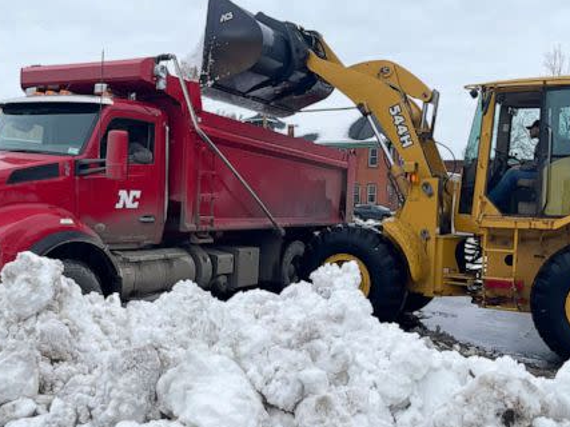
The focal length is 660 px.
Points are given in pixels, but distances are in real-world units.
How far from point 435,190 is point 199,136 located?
2.87m

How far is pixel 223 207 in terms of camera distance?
8420 millimetres

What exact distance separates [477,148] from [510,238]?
114 centimetres

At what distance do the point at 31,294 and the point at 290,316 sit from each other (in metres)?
1.58

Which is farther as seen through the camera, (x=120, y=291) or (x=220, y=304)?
(x=120, y=291)

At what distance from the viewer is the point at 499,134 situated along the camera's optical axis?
7597 millimetres

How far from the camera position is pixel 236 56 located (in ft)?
26.6

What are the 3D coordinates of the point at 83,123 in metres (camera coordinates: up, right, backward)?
(0.93, -2.09, -6.79)

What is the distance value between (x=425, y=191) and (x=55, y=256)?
13.9 ft

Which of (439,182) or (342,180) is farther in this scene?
(342,180)

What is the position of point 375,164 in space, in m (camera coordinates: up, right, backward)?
(3.41, 6.36, -45.97)

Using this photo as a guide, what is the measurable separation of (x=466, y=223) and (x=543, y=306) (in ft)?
5.49

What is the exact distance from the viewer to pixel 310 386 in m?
3.41

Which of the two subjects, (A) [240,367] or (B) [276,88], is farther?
(B) [276,88]

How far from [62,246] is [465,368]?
3.85 m

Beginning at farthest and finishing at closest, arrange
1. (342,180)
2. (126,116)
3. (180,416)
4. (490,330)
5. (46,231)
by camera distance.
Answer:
(342,180)
(490,330)
(126,116)
(46,231)
(180,416)

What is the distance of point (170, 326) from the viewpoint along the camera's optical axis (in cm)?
394

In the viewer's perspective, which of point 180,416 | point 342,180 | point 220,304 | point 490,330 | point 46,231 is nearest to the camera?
point 180,416

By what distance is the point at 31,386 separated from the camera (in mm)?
3457

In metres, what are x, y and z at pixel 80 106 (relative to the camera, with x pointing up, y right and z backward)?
(1.13, -2.15, -6.88)

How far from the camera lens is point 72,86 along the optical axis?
7.75 metres

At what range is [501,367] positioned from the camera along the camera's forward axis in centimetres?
367

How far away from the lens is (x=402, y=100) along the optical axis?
8.13m
